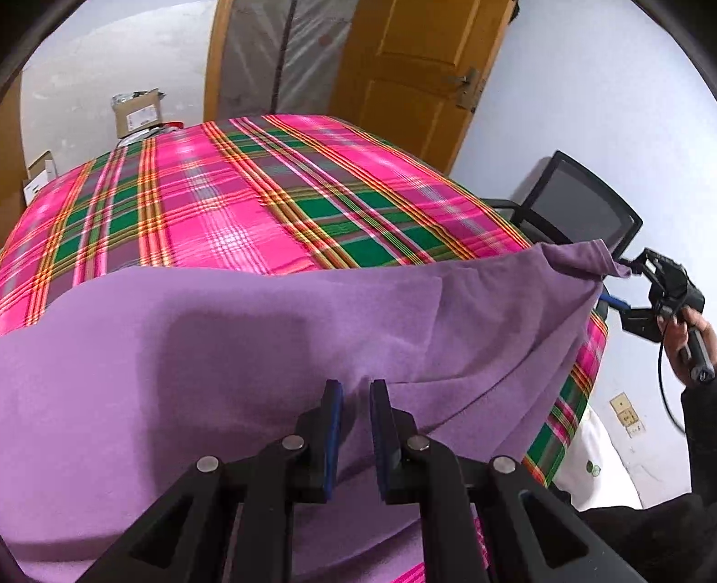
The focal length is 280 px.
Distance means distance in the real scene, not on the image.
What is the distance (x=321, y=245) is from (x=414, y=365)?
131 mm

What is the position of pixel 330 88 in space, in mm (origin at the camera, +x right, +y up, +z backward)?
(-178, 1336, -1467)

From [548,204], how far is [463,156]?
1.498 ft

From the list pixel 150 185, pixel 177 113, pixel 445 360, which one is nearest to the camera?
pixel 445 360

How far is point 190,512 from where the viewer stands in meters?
0.040

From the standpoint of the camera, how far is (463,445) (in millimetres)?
121

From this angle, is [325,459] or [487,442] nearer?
[325,459]

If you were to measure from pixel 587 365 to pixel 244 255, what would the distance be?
0.350 metres

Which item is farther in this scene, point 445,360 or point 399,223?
point 399,223

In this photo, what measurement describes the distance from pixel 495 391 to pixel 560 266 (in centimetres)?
25.1

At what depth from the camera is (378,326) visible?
16.5cm

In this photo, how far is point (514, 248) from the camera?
334mm

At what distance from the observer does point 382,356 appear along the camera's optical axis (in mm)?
153

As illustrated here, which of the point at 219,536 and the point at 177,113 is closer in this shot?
the point at 219,536

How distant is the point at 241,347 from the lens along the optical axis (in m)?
0.132

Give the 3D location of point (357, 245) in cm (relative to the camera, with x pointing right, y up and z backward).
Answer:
(-0.1, 4.1, -24.7)

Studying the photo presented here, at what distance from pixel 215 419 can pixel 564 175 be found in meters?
1.189

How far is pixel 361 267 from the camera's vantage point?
0.745ft

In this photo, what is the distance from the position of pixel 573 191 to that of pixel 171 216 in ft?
3.834

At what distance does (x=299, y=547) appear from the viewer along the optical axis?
2.90 inches

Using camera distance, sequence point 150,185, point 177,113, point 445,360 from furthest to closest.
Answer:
1. point 177,113
2. point 150,185
3. point 445,360

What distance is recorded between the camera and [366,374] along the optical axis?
14.3 centimetres

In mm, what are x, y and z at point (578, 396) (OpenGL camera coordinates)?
(204, -91, -184)
